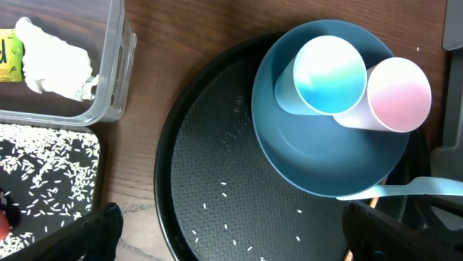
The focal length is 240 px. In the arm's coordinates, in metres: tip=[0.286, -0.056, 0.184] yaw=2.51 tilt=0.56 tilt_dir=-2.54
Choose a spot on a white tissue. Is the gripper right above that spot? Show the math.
White tissue: pixel (56, 69)
Going straight down, the gripper lands at: (200, 169)
Offset right in the picture ≈ -0.147 m
Offset up in the picture ≈ 0.104 m
Picture right, in the arm's axes = (cos(yaw), sin(yaw)) = (cos(2.51), sin(2.51)) = (-0.807, 0.590)
Picture up, in the arm's axes = (-sin(yaw), cos(yaw)) = (-0.590, -0.807)
Move = offset right * picture right + offset up * picture up = -0.147 * (-0.807, 0.590) + 0.104 * (-0.590, -0.807) = (0.057, -0.171) m
Goal = tip + move = (0.286, -0.056) + (0.057, -0.171) = (0.343, -0.227) m
Distance to move = sqrt(0.057^2 + (-0.171)^2) = 0.180 m
Lined up (within 0.02 m)? 0.180 >= 0.02, so no
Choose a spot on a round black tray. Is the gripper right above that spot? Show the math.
Round black tray: pixel (210, 155)
Going straight down, the gripper lands at: (200, 169)
Offset right in the picture ≈ 0.011 m
Offset up in the picture ≈ 0.017 m
Picture right, in the arm's axes = (cos(yaw), sin(yaw)) = (cos(2.51), sin(2.51)) = (-0.807, 0.590)
Picture up, in the arm's axes = (-sin(yaw), cos(yaw)) = (-0.590, -0.807)
Move = offset right * picture right + offset up * picture up = 0.011 * (-0.807, 0.590) + 0.017 * (-0.590, -0.807) = (-0.019, -0.007) m
Goal = tip + move = (0.286, -0.056) + (-0.019, -0.007) = (0.267, -0.063) m
Distance to move = sqrt((-0.019)^2 + (-0.007)^2) = 0.02025 m
Lined up (within 0.02 m)? 0.02025 >= 0.02, so no
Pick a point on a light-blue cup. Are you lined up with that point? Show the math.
Light-blue cup: pixel (320, 85)
Going straight down, the gripper lands at: (200, 169)
Offset right in the picture ≈ 0.133 m
Offset up in the picture ≈ 0.098 m
Picture right, in the arm's axes = (cos(yaw), sin(yaw)) = (cos(2.51), sin(2.51)) = (-0.807, 0.590)
Picture up, in the arm's axes = (-sin(yaw), cos(yaw)) = (-0.590, -0.807)
Move = offset right * picture right + offset up * picture up = 0.133 * (-0.807, 0.590) + 0.098 * (-0.590, -0.807) = (-0.165, -0.001) m
Goal = tip + move = (0.286, -0.056) + (-0.165, -0.001) = (0.121, -0.057) m
Distance to move = sqrt((-0.165)^2 + (-0.001)^2) = 0.165 m
Lined up (within 0.02 m)? 0.165 >= 0.02, so no
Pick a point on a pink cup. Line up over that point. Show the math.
Pink cup: pixel (391, 109)
Going straight down, the gripper lands at: (200, 169)
Offset right in the picture ≈ 0.183 m
Offset up in the picture ≈ 0.066 m
Picture right, in the arm's axes = (cos(yaw), sin(yaw)) = (cos(2.51), sin(2.51)) = (-0.807, 0.590)
Picture up, in the arm's axes = (-sin(yaw), cos(yaw)) = (-0.590, -0.807)
Move = offset right * picture right + offset up * picture up = 0.183 * (-0.807, 0.590) + 0.066 * (-0.590, -0.807) = (-0.187, 0.055) m
Goal = tip + move = (0.286, -0.056) + (-0.187, 0.055) = (0.099, -0.001) m
Distance to move = sqrt((-0.187)^2 + 0.055^2) = 0.195 m
Lined up before the move (within 0.02 m)? 0.195 >= 0.02, so no
